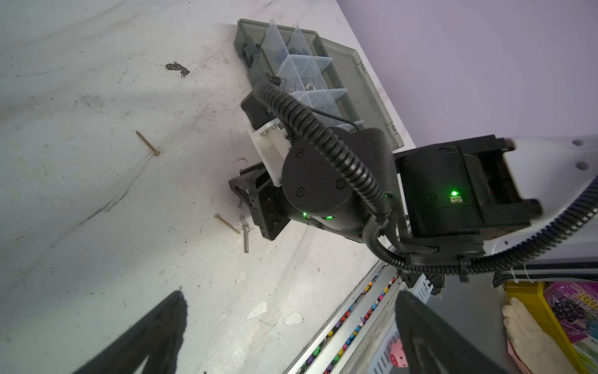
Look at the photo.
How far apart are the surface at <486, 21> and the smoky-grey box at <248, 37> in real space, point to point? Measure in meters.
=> ~0.577 meters
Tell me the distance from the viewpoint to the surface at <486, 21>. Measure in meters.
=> ~0.507 meters
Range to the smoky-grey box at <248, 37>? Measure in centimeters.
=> ~35.8 centimeters
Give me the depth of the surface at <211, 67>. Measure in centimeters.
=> ~36.2 centimeters
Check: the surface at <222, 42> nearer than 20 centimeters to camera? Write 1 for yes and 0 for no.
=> 0
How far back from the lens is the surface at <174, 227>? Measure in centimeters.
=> ~26.1 centimeters
